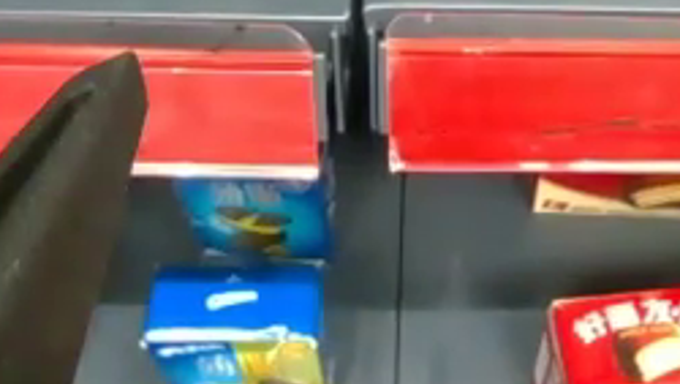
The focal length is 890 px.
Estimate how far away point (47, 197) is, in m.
0.093
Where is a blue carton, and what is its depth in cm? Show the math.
Location: (235, 317)
Edges: (142, 340), (319, 340)
Apparent size = 319 − 142 = 177 px
Physical size ≈ 9.6 cm
Distance from the camera = focal length × physical size / apparent size = 890 × 9.6 / 177 = 48.3 cm
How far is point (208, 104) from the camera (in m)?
0.258
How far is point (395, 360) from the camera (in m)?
0.597
